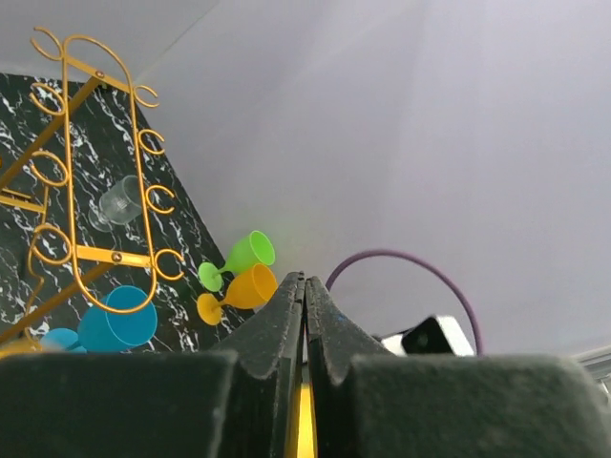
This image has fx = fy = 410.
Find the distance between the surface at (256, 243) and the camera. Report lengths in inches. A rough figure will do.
about 37 inches

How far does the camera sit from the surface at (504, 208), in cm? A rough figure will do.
about 79 centimetres

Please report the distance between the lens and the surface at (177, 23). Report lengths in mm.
about 917 millimetres

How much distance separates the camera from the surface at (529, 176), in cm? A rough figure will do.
about 76 centimetres

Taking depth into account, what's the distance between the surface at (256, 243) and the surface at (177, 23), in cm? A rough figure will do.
about 52 centimetres

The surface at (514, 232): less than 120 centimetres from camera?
yep

